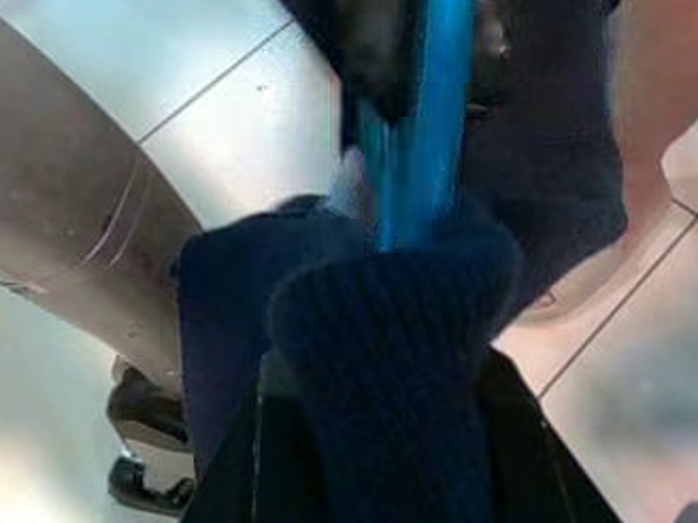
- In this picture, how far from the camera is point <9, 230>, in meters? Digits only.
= 0.327
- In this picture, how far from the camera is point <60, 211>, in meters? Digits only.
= 0.339
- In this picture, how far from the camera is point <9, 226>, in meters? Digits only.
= 0.325
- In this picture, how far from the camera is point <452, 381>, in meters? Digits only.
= 0.075
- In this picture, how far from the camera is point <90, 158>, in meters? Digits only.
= 0.346
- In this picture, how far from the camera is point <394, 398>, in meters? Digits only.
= 0.072
